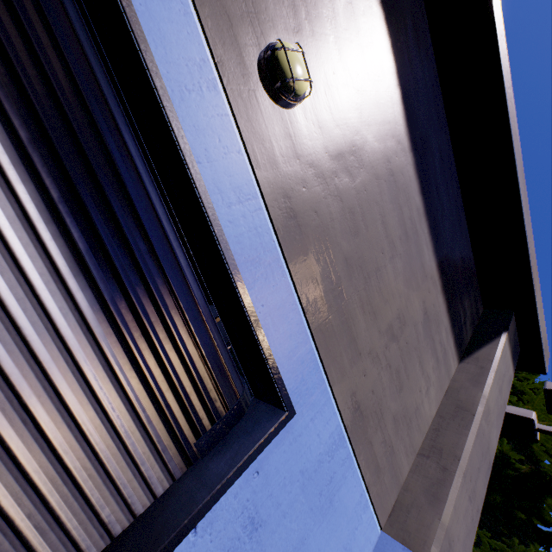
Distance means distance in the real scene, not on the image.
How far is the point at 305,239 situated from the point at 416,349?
2473mm

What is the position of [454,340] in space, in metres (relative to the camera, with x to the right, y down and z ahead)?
(3.07, 1.10, 4.73)

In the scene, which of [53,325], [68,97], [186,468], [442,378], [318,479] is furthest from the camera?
[442,378]

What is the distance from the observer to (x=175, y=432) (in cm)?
193

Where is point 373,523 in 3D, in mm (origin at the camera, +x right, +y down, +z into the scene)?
(1013, 2565, 2855)

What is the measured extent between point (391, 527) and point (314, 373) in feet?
6.91

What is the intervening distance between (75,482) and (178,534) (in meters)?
0.66

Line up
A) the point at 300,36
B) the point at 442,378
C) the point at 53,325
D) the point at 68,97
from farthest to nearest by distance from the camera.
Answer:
1. the point at 442,378
2. the point at 300,36
3. the point at 68,97
4. the point at 53,325

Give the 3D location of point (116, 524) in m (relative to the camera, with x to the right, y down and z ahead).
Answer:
(-0.97, 1.51, 1.67)

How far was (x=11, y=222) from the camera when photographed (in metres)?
1.45

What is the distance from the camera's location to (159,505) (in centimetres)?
177

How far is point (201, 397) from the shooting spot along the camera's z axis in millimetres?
2070

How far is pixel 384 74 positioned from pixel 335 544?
17.1 ft

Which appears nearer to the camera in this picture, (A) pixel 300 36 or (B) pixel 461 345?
(A) pixel 300 36

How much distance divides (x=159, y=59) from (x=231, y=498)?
2807 millimetres

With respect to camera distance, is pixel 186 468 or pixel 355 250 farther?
pixel 355 250

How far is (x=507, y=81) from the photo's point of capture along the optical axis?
183 inches

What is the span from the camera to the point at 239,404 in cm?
228

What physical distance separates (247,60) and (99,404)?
2606 millimetres

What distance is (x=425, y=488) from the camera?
3172 mm

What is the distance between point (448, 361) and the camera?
176 inches

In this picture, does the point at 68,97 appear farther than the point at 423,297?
No

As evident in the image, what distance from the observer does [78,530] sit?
1554 mm
